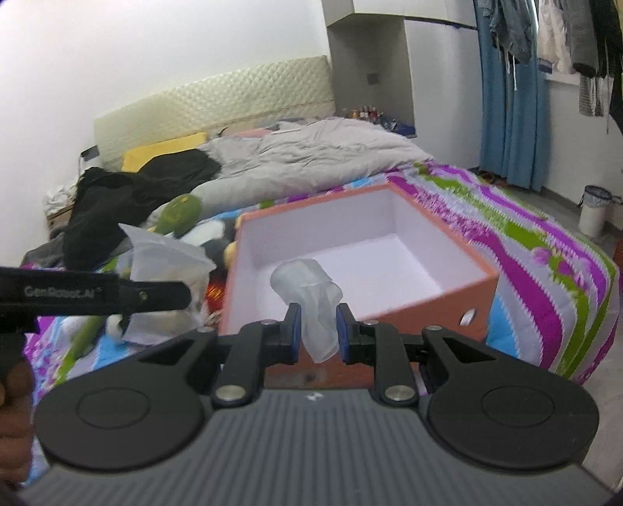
nearest pick (pixel 258,192, pixel 315,330): Pixel 315,330
estimated depth of the striped bedspread @ 545,273: 0.404 m
pixel 424,94 depth value: 1.747 m
the small translucent plastic bag @ 312,296 distance from viewpoint: 0.147 m
